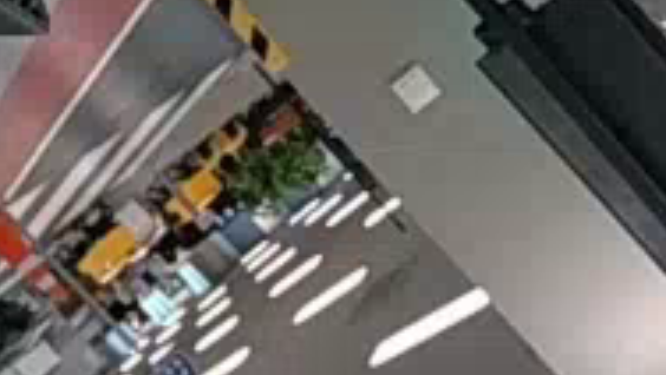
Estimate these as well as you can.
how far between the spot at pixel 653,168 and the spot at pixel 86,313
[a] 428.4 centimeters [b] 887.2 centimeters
b
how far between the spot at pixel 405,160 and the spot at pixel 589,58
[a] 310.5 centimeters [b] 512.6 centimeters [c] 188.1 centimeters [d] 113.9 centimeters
d
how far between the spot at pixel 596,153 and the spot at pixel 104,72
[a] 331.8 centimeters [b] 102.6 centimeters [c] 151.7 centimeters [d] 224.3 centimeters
a
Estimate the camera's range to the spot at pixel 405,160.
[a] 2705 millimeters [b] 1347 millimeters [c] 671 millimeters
a
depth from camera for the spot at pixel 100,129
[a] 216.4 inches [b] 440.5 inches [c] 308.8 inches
a
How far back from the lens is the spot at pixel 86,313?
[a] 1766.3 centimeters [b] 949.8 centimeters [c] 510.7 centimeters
b
